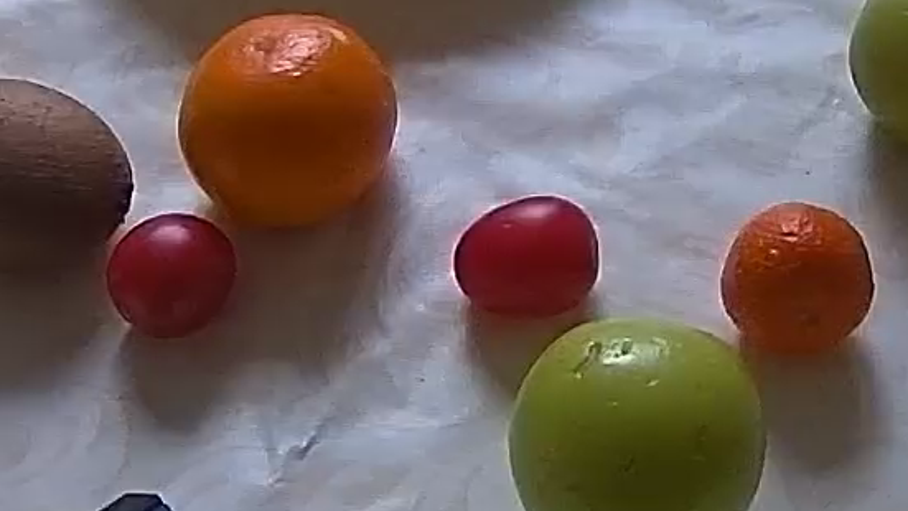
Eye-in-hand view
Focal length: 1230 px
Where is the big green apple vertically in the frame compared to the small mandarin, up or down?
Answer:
down
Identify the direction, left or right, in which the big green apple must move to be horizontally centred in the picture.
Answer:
left
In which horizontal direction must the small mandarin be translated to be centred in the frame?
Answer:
left
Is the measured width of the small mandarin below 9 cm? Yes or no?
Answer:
yes
